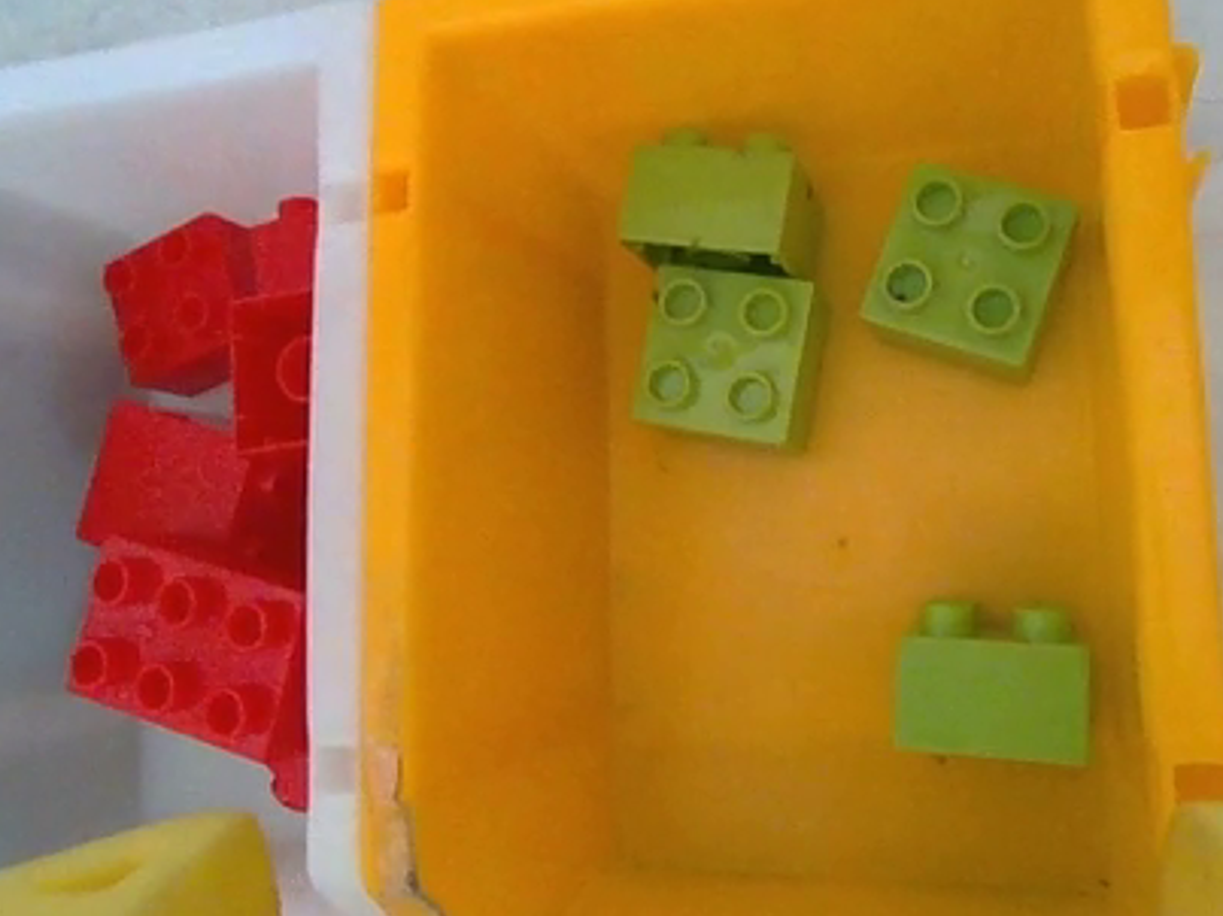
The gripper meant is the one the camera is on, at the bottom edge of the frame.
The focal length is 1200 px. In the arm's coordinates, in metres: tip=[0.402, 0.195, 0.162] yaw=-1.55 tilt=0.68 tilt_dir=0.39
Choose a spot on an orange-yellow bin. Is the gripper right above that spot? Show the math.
Orange-yellow bin: at (481, 450)
Spot straight below the gripper: (899, 736)
Gap right in the picture: about -0.064 m
Gap up in the picture: about 0.048 m
Picture right, in the arm's axes = (cos(yaw), sin(yaw)) = (cos(-1.55), sin(-1.55)) = (0.021, -1.000)
Picture up, in the arm's axes = (-sin(yaw), cos(yaw)) = (1.000, 0.021)
Move = gap right * picture right + gap up * picture up = -0.064 * (0.021, -1.000) + 0.048 * (1.000, 0.021) = (0.047, 0.065) m
Goal = tip + move = (0.402, 0.195) + (0.047, 0.065) = (0.449, 0.260) m
Distance to move = sqrt(0.047^2 + 0.065^2) = 0.080 m
Lined up (within 0.02 m)? 0.080 >= 0.02, so no
